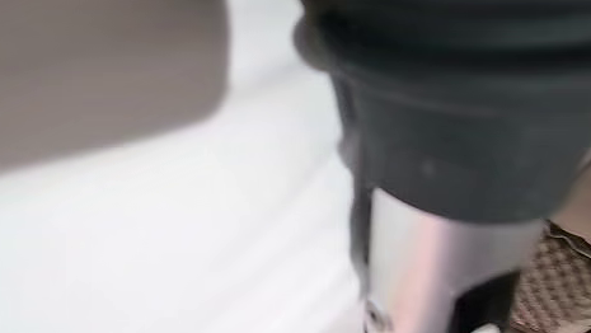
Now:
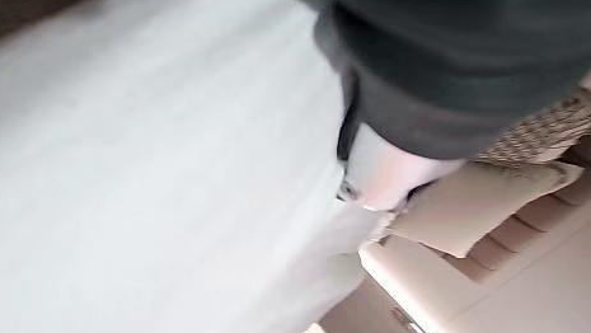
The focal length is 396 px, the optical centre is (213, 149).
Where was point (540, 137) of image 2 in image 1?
[565, 308]
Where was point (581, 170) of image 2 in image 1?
out of view
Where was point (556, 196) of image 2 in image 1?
out of view
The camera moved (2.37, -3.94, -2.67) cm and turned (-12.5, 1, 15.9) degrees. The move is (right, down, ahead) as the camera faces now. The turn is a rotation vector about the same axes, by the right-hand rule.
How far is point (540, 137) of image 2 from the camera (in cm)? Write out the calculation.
In image 1: (565, 308)
Lens distortion: small
Without the rotation = (565, 308) rotated by (12.5, -1, -15.9) degrees = (558, 120)
Shift in x = 558 - 540 = 18 px
Pixels from centre = 558 - 213 = 345 px
Depth = (focal length * move right - pixels from centre * move ahead) / shift = (396 * 2.37 - 345 * (-2.67)) / 18 = (938.52 - (-921.15)) / 18 = 1859.67 / 18 = 103.3 cm
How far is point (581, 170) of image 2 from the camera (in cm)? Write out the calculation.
In image 1: out of view, so can't triangulate
Estimated depth ≈ 110.1 cm
